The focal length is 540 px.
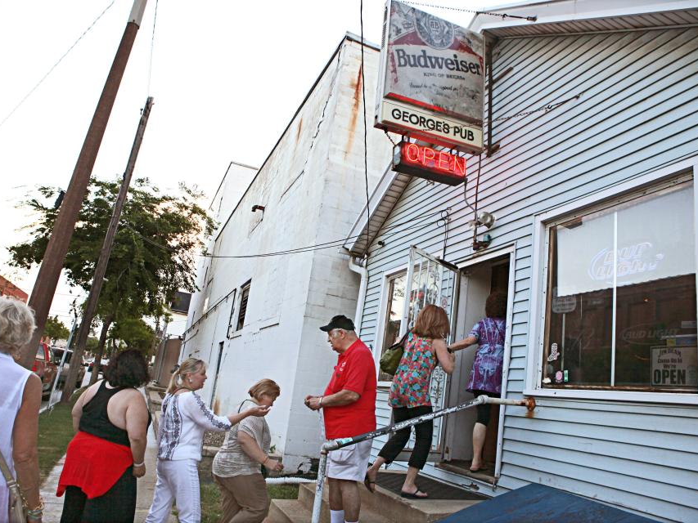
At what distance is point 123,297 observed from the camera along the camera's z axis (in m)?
20.0

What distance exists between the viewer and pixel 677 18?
4284mm

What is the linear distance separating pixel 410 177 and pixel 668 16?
13.8 ft

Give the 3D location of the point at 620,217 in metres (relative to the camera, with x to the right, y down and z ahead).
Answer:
(2.30, -0.37, 4.56)

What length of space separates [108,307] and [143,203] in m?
4.23

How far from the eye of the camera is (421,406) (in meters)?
4.74

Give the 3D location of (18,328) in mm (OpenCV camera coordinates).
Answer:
(-1566, 320, 2517)

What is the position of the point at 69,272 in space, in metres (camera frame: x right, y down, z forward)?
(-10.54, 0.42, 20.10)

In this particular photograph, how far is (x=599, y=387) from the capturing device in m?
4.26

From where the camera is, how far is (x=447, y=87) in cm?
645

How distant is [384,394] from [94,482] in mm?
4824

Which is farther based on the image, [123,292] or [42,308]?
[123,292]

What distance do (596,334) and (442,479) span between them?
2.35m

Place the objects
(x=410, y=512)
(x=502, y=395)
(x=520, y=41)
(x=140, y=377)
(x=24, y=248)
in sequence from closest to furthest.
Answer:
1. (x=140, y=377)
2. (x=410, y=512)
3. (x=502, y=395)
4. (x=520, y=41)
5. (x=24, y=248)

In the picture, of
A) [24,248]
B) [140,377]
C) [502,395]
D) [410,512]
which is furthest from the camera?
[24,248]

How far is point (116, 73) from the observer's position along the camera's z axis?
269 inches

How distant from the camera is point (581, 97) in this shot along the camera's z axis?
5.26 meters

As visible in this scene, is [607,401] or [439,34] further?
[439,34]

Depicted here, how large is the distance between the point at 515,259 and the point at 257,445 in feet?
10.5

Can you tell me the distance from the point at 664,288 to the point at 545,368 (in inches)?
49.7

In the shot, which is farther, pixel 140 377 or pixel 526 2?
pixel 526 2

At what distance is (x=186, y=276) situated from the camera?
22475mm

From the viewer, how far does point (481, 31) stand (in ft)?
22.3
